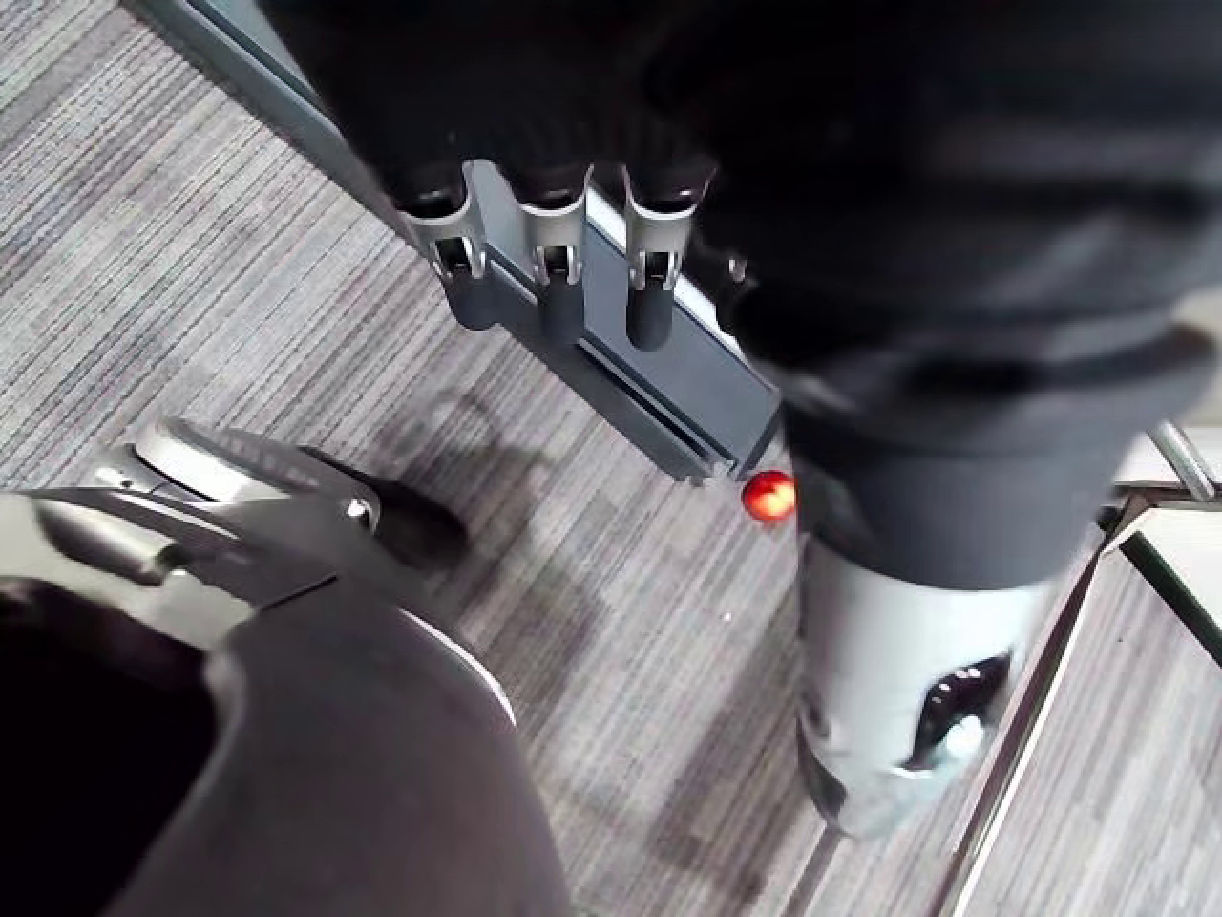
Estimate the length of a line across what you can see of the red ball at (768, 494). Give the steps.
True span: about 6.0 cm
Edge pixels: (768, 470), (768, 524)
Span in the image = 524 - 470 = 54 px
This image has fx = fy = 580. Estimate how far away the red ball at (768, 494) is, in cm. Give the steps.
Distance from the camera = focal length * true span / span in the image = 580 * 6.0 / 54 = 64.4 cm
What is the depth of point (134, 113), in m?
0.497
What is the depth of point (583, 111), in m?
0.075
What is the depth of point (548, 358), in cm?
58.0
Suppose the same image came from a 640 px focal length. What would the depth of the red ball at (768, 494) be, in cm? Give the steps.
Distance from the camera = focal length * true span / span in the image = 640 * 6.0 / 54 = 71.1 cm
